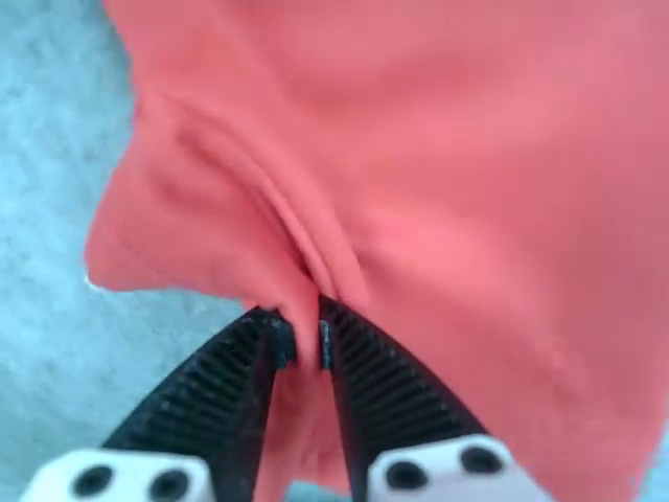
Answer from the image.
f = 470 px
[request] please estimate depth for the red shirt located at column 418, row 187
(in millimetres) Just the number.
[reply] 135
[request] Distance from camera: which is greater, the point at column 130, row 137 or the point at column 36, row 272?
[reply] point at column 36, row 272
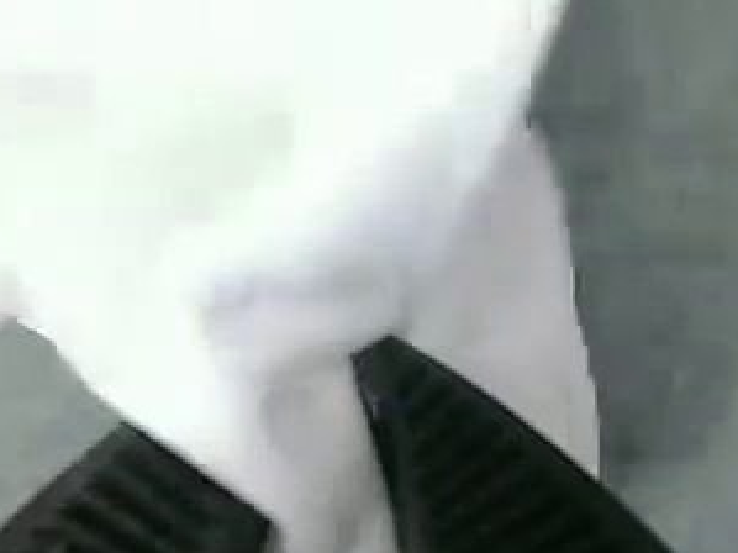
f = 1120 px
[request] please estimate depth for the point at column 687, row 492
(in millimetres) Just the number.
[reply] 227
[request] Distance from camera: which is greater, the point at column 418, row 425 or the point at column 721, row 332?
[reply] point at column 721, row 332
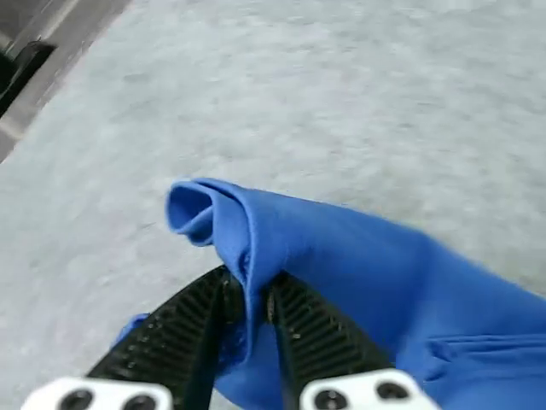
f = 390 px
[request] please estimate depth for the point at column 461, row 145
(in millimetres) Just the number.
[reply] 265
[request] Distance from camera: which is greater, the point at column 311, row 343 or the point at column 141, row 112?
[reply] point at column 141, row 112
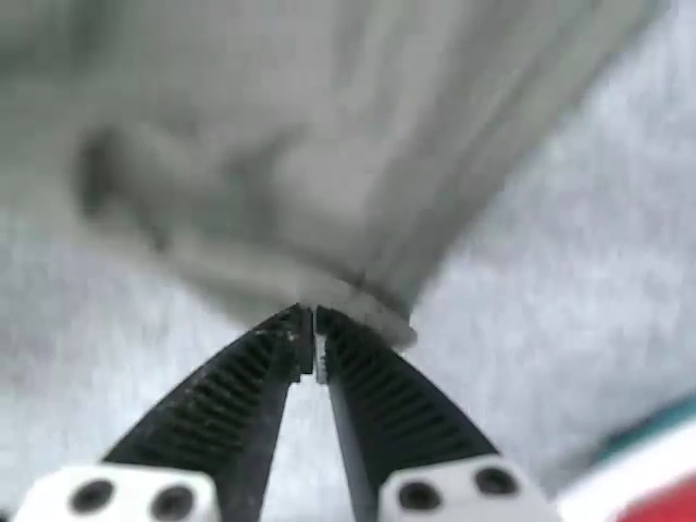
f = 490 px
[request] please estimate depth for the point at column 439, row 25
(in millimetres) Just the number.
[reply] 120
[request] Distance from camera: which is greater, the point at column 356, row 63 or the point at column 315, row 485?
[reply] point at column 315, row 485
